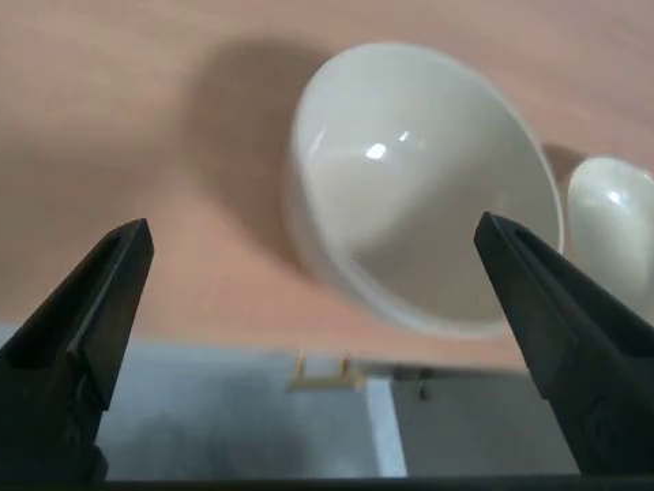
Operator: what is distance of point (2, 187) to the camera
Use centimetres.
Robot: ~15.3 cm
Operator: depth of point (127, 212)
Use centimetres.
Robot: ~17.2 cm
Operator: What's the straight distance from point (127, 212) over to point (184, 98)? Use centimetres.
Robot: ~6.6 cm
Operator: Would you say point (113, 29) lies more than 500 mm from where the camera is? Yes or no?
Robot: No
